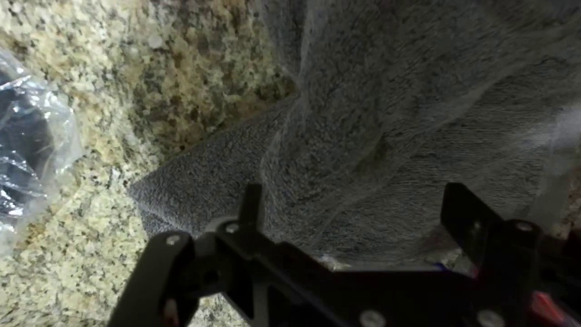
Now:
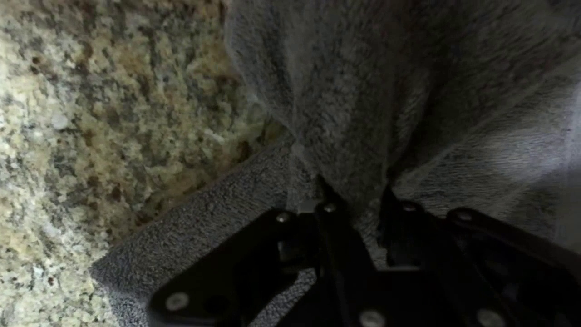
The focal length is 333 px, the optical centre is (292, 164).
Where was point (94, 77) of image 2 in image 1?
[192, 4]
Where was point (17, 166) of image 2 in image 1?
[111, 77]
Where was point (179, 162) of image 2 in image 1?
[254, 93]
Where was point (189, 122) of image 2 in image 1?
[270, 58]
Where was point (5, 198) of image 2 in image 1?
[97, 104]
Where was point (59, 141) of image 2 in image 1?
[151, 59]
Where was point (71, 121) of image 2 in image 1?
[166, 42]
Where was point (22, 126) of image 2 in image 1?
[122, 41]
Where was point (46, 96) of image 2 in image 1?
[147, 16]
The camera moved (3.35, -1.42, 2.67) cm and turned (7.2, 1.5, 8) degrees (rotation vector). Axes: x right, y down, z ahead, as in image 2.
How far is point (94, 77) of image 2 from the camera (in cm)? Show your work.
Same point in image 1: (192, 4)
Lens distortion: small
Corrected for the turn = (192, 4) rotated by (-7.2, -1.5, -8) degrees = (170, 67)
Shift in x = 170 - 94 = 76 px
Pixels from centre = 170 - 292 = -122 px
Depth = (focal length × move right - pixels from centre × move ahead) / shift = (333 × 3.35 - (-122) × 2.67) / 76 = (1115.55 - (-325.74)) / 76 = 1441.29 / 76 = 19.0 cm
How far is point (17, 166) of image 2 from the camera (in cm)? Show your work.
Same point in image 1: (111, 77)
Lens distortion: small
Corrected for the turn = (111, 77) rotated by (-7.2, -1.5, -8) degrees = (96, 146)
Shift in x = 96 - 17 = 79 px
Pixels from centre = 96 - 292 = -196 px
Depth = (focal length × move right - pixels from centre × move ahead) / shift = (333 × 3.35 - (-196) × 2.67) / 79 = (1115.55 - (-523.32)) / 79 = 1638.87 / 79 = 20.7 cm
